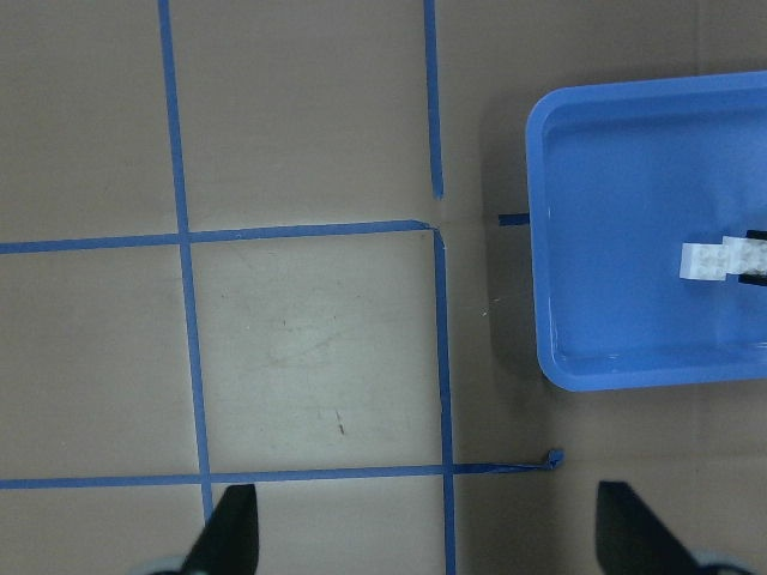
- Say whether I should move up or down, in my camera's view, to point at the blue tray at (624,240).
- up
- whats the distance to the white blocks at (720,259) from the gripper fingers
- 44.8 centimetres
- Estimate how much forward motion is left before the fingertips draw even with the blue tray at (624,240).
- 36.6 centimetres
